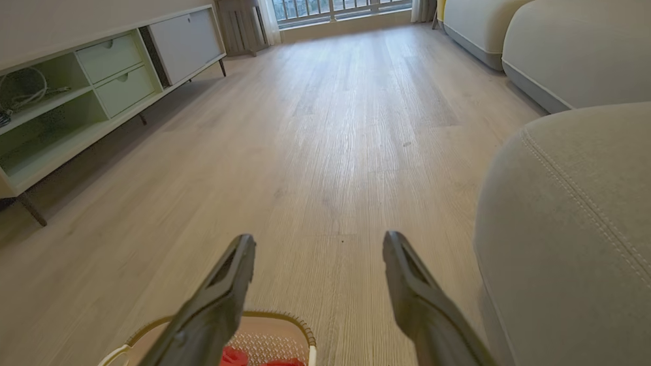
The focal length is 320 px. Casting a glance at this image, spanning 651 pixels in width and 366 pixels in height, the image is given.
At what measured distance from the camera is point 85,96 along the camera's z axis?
4.512 ft

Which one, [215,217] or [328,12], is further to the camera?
[328,12]

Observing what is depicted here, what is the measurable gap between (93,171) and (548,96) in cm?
191.7

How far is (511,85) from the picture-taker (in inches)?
59.44

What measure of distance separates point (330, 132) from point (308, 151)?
0.177 m

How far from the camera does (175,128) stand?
180.1cm

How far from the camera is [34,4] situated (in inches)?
57.45

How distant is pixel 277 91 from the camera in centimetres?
208.0

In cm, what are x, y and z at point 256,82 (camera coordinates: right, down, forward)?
(-49.8, -72.9, 234.8)

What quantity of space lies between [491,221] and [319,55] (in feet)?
8.469

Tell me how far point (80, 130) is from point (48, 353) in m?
1.068

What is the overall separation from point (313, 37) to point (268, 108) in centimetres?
216.9

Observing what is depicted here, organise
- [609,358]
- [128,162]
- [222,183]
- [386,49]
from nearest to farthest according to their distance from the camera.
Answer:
[609,358] → [222,183] → [128,162] → [386,49]

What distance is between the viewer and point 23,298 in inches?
32.58

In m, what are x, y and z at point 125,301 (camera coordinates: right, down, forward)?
(-0.489, 0.289, 0.761)

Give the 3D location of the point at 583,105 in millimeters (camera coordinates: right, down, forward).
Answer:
(729, -220, 921)

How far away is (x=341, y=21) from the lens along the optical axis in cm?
353.0

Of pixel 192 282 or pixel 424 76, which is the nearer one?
pixel 192 282

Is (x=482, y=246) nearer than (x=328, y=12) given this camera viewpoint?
Yes

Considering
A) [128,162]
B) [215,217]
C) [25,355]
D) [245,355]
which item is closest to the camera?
[245,355]

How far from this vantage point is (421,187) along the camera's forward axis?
3.140 ft

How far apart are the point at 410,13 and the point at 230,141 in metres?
2.854

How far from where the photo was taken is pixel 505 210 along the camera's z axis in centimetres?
42.4
